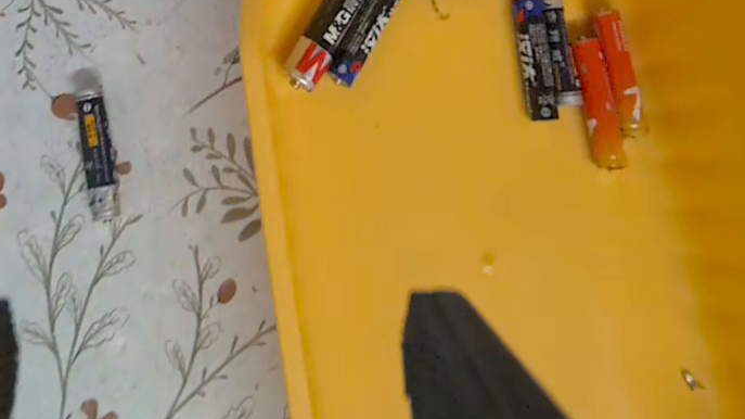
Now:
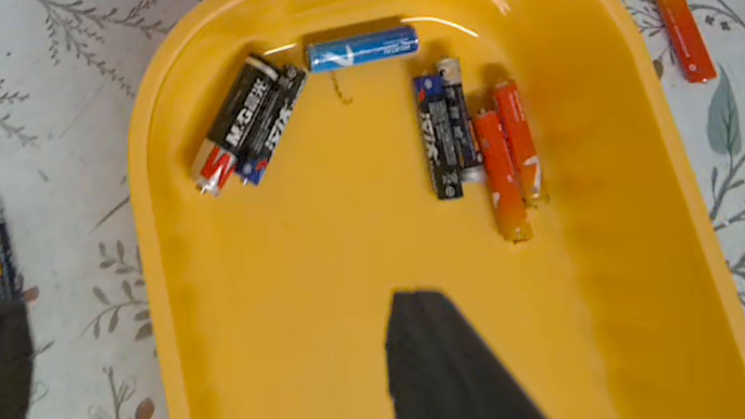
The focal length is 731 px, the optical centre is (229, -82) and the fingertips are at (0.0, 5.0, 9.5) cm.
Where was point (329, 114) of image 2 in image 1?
[426, 27]
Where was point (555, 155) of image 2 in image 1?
[657, 89]
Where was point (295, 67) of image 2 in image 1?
out of view
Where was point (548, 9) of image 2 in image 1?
out of view
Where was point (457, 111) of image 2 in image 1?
[557, 34]
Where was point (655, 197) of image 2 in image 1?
out of view
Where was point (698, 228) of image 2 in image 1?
out of view
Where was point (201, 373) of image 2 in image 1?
[294, 256]
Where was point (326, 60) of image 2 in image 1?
out of view
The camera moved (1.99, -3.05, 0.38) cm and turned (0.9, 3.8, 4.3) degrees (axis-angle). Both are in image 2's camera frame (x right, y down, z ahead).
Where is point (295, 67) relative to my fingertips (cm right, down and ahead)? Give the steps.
In image 1: out of view, so can't triangulate
Depth: about 26.7 cm
Right of the camera: about 2.4 cm
Down from the camera: about 5.1 cm
From the fingertips = (right, down, depth) - fingertips = (2.4, 5.1, 26.7) - (0.0, 5.0, 9.5) = (2.4, 0.1, 17.2) cm
Is that point where the fingertips would close? no
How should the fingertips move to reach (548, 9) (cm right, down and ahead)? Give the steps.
In image 1: out of view, so can't triangulate
Depth: about 24.6 cm
Right of the camera: about 10.8 cm
Down from the camera: about 2.9 cm
From the fingertips = (right, down, depth) - fingertips = (10.8, 2.9, 24.6) - (0.0, 5.0, 9.5) = (10.8, -2.1, 15.1) cm
Is that point where the fingertips would close? no
